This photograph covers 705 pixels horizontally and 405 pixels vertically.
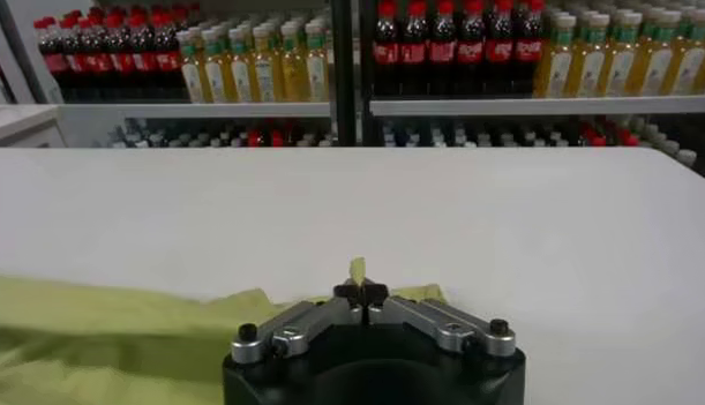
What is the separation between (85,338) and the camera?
11.00 inches

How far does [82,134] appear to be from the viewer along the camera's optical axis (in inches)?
49.68

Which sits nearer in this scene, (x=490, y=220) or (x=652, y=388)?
(x=652, y=388)

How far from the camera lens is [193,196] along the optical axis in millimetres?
479

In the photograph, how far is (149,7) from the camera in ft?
4.28

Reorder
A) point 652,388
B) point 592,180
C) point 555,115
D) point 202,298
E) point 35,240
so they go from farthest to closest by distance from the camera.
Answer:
1. point 555,115
2. point 592,180
3. point 35,240
4. point 202,298
5. point 652,388

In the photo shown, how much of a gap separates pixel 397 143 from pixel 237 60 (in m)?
0.53

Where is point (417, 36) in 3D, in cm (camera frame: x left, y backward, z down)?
(-16.3, -97.1, -42.0)

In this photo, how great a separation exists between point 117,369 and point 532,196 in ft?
1.43

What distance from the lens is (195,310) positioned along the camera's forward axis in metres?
0.29

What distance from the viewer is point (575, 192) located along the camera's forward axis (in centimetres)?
44.8

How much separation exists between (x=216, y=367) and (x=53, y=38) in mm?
1274

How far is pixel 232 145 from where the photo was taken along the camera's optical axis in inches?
48.58

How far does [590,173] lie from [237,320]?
0.45 metres

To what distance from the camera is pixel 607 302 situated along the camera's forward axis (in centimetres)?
30.1

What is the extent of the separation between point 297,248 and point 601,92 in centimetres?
96.8

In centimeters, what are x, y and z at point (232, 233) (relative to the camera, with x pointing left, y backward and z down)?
(12.7, -40.5, 3.3)

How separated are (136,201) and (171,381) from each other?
0.29 meters

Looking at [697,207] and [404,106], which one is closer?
[697,207]

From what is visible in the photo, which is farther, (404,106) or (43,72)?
(43,72)

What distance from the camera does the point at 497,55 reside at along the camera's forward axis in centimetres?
96.4

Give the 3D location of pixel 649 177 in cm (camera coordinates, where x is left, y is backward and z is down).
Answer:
(-36.9, -47.3, -3.1)

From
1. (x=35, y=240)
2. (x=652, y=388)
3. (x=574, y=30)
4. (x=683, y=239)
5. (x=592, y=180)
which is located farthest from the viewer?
(x=574, y=30)
